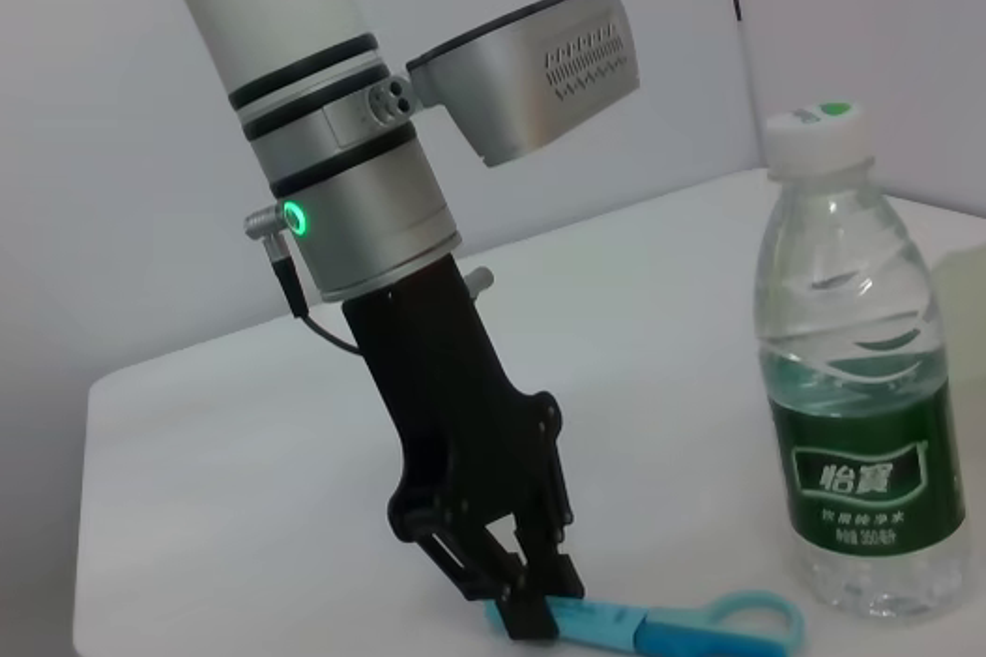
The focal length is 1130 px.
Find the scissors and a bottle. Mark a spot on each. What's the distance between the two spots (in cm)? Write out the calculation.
Scissors: at (693, 631), depth ≈ 41.4 cm
Bottle: at (846, 435), depth ≈ 38.5 cm
Difference across the image ≈ 8.8 cm
Depth difference = 41.4 - 38.5 = 2.9 cm
Straight-line distance = sqrt(difference across the image^2 + depth difference^2) = sqrt(8.8^2 + 2.9^2) = 9.3 cm
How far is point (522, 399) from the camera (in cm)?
42.7
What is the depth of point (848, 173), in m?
0.371
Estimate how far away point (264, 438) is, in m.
0.702
